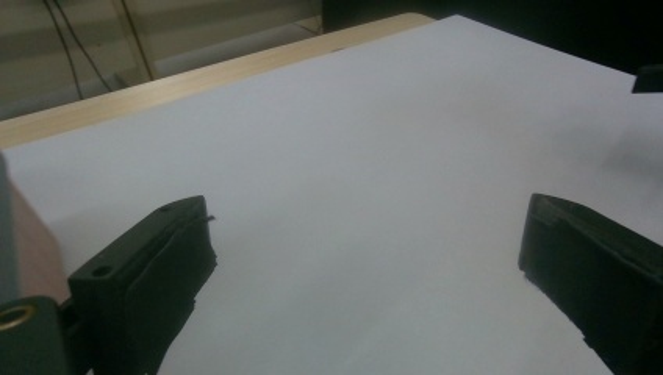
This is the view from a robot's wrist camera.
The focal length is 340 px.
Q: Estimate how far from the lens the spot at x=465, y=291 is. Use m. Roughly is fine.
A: It's 0.23 meters away.
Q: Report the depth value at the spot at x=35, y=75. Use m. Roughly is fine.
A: 1.09 meters from the camera.
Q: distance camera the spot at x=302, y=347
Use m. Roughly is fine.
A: I'd say 0.20 meters.
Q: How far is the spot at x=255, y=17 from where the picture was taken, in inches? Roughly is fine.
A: Around 59 inches.
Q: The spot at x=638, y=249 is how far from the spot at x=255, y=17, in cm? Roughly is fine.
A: They're about 167 centimeters apart.
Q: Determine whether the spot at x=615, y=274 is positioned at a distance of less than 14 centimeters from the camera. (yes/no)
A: Yes.
